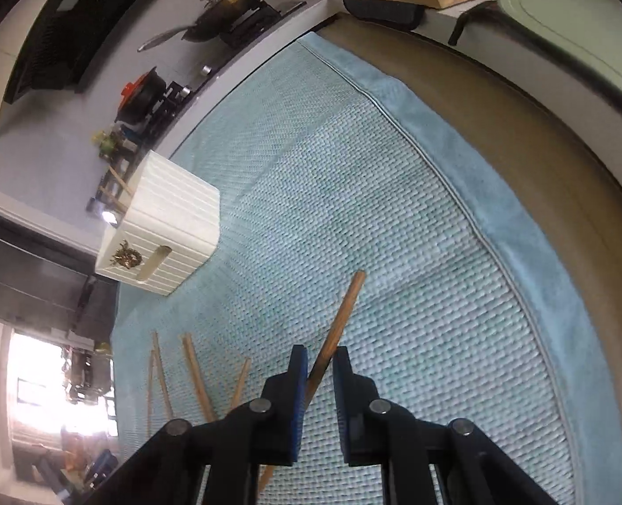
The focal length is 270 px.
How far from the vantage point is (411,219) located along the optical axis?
18.2cm

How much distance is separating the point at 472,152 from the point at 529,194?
0.055 metres

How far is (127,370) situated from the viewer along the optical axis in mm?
410

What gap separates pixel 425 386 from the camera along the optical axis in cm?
13.4

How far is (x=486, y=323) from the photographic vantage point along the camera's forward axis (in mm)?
127

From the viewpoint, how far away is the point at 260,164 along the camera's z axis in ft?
1.109

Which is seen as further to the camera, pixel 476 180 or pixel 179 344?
pixel 179 344

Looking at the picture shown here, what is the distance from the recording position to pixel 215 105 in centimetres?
58.5

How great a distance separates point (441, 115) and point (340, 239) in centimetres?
14.4

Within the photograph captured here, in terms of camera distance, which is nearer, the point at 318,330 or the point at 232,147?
the point at 318,330

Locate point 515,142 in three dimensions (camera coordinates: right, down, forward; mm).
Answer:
(151, -88, 148)

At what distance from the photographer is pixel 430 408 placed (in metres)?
0.126

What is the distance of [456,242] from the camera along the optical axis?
0.510 feet

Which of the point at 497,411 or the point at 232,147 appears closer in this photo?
the point at 497,411

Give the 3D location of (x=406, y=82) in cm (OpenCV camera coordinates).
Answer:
(9.8, -18.5, 23.6)

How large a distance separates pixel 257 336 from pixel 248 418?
0.167m

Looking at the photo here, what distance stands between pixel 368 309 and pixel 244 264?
0.146m

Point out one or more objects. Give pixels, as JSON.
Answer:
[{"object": "table", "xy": [565, 187]}]
